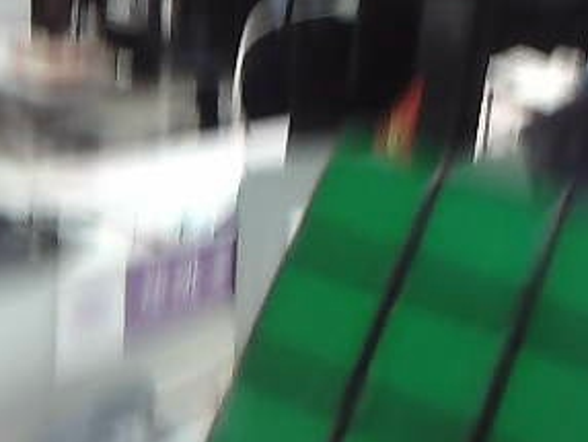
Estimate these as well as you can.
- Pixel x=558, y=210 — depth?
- 5.0 inches
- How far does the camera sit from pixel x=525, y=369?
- 4.9 inches
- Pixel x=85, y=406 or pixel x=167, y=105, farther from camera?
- Pixel x=167, y=105
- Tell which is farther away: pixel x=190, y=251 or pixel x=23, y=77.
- Pixel x=23, y=77
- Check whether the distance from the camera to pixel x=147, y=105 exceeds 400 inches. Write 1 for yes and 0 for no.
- 0
